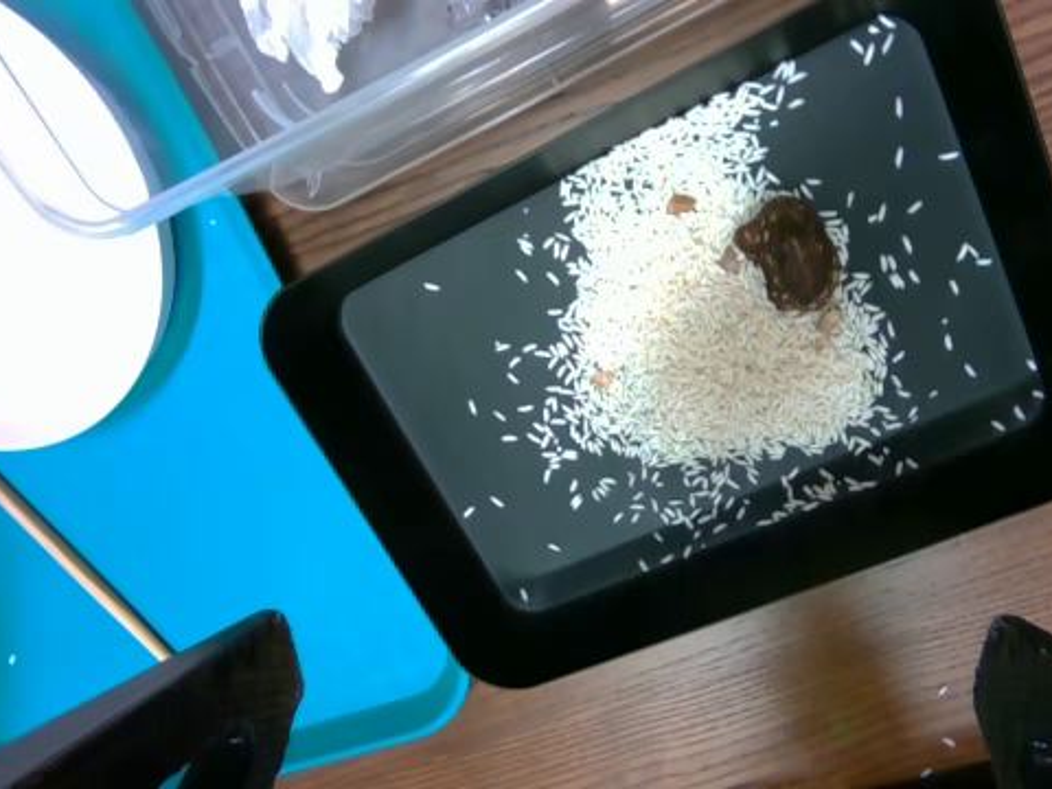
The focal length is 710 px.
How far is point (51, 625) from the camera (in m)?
0.357
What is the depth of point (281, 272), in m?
0.291
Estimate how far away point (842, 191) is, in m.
0.261
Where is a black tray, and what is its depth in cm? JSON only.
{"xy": [380, 347], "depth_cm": 29.6}
